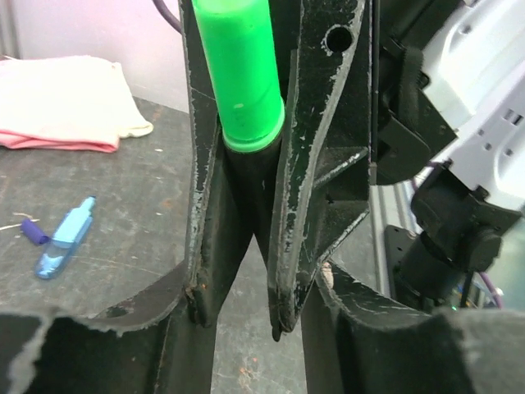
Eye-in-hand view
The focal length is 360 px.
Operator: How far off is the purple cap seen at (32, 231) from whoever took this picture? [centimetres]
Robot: 33.9 cm
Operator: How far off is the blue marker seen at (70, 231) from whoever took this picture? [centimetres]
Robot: 34.5 cm
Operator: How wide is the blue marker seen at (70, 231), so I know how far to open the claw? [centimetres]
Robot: 2.6 cm
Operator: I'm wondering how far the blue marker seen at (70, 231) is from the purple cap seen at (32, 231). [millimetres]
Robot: 35 mm
